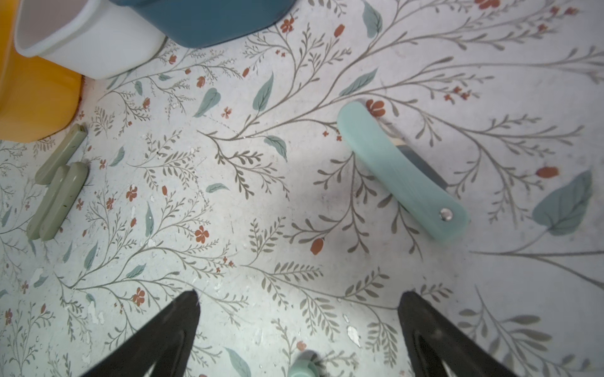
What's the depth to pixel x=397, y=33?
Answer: Roughly 14.7 cm from the viewpoint.
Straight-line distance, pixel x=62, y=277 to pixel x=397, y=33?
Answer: I'd say 40.8 cm.
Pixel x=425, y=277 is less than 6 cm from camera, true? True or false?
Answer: False.
